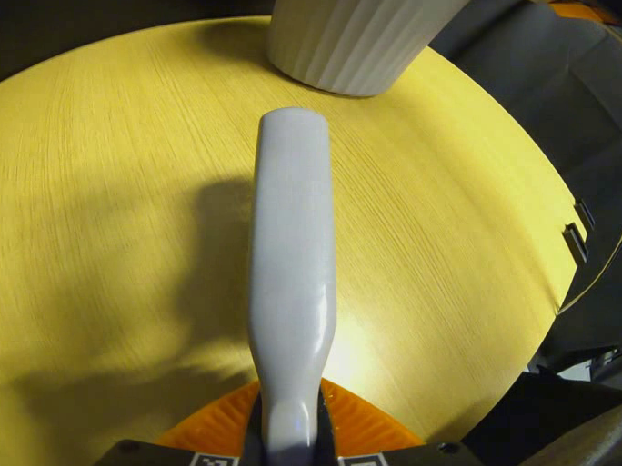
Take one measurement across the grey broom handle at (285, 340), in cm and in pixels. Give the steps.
Physical size: about 2.7 cm
Endpoints: (250, 340), (332, 340)
Size in the image = 332 - 250 = 82 px
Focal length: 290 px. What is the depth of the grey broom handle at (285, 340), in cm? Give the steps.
Depth = focal length * physical size / size in the image = 290 * 2.7 / 82 = 9.5 cm
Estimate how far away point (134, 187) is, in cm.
16.2
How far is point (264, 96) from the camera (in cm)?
20.4
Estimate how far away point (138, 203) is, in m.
0.160
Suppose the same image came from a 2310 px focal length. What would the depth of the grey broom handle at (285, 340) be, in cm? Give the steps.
Depth = focal length * physical size / size in the image = 2310 * 2.7 / 82 = 76.1 cm
